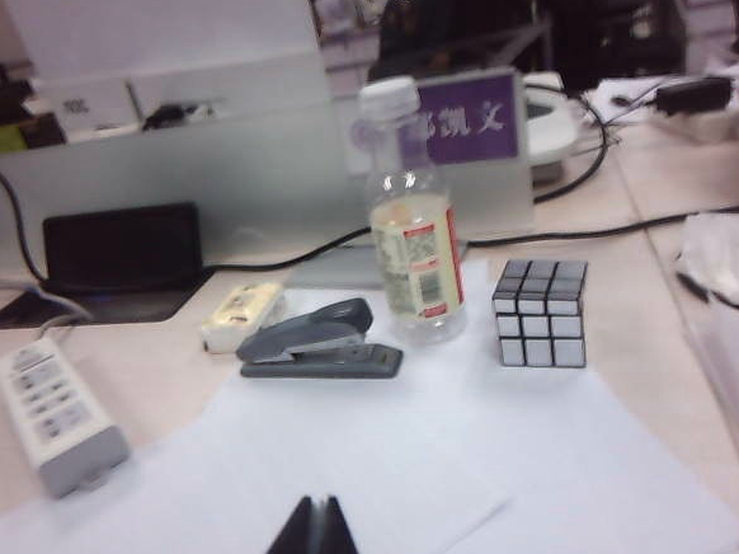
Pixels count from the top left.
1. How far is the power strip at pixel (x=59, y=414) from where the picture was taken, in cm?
Around 42.2 cm
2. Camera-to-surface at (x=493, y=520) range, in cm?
Around 30.9 cm
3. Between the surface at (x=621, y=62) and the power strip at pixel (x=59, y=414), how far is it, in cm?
Around 337.4 cm
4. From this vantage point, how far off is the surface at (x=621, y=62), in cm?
Around 312.6 cm
